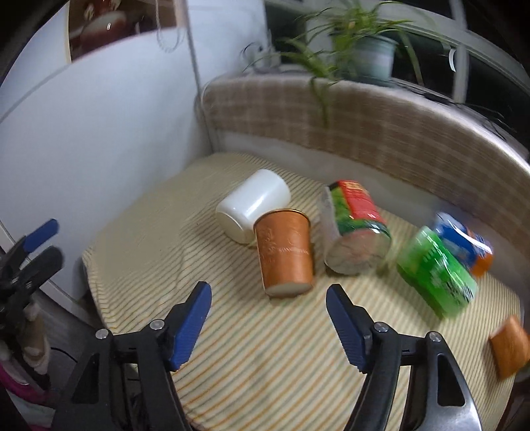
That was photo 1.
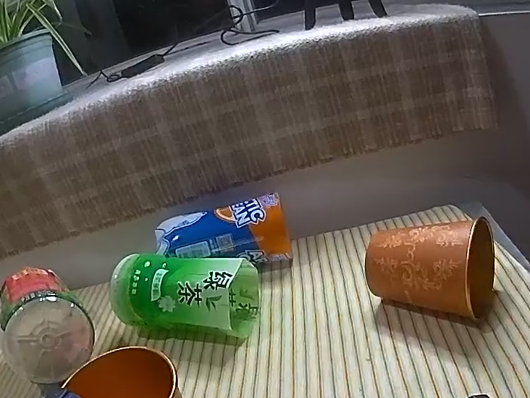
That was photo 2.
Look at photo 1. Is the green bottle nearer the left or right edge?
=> right
